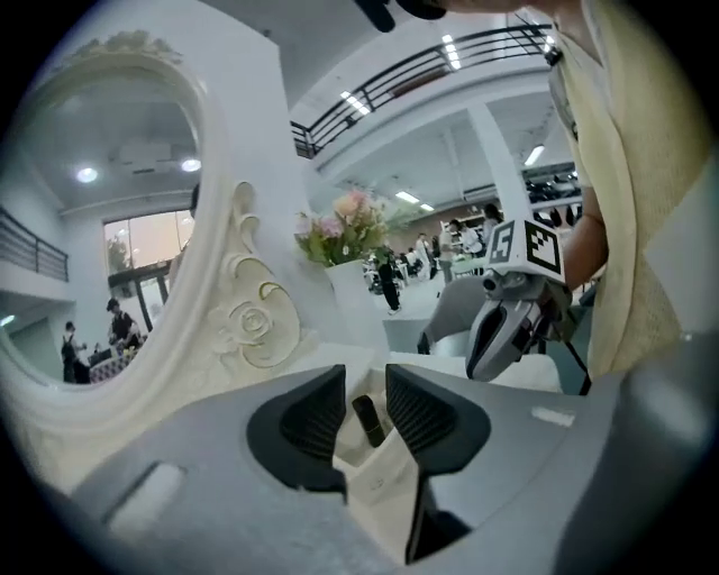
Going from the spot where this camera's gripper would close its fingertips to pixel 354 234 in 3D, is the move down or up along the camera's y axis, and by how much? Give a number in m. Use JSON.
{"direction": "up", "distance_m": 0.140}

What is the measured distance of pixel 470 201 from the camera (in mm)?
3861

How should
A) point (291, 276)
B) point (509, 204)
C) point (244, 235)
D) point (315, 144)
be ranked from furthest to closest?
1. point (315, 144)
2. point (509, 204)
3. point (291, 276)
4. point (244, 235)

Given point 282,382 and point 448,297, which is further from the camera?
point 448,297

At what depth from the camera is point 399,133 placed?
5.407ft

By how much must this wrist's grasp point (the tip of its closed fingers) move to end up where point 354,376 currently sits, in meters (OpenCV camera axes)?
(-0.018, 0.075, 0.103)

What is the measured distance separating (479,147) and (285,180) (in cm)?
335.4

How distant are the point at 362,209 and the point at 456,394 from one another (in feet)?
0.94

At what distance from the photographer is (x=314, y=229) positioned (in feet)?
0.83

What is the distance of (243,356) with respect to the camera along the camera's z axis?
0.672 feet

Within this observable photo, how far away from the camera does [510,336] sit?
0.14 meters

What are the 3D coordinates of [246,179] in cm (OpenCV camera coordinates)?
(-22.5, -20.2, 26.3)

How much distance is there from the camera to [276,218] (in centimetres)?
32.1

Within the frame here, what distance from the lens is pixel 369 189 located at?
327.2 cm

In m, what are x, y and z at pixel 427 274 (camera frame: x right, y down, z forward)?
(1.665, -0.204, 4.151)

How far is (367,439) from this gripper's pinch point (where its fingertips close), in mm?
159

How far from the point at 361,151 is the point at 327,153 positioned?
1.933 ft

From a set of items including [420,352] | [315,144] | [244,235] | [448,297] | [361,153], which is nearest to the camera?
[244,235]

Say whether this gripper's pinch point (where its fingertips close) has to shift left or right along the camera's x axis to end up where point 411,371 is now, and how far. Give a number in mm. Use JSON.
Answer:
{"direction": "right", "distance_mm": 23}

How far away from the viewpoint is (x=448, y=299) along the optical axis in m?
0.80

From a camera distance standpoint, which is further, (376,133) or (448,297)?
(376,133)

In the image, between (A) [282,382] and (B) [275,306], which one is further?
(B) [275,306]

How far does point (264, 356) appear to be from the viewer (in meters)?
0.23

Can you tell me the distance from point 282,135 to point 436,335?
0.96 meters

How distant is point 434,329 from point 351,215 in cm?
69.9

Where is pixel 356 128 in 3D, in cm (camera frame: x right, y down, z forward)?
(-7.2, -209.1, 182.8)

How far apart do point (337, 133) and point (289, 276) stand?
3086 millimetres
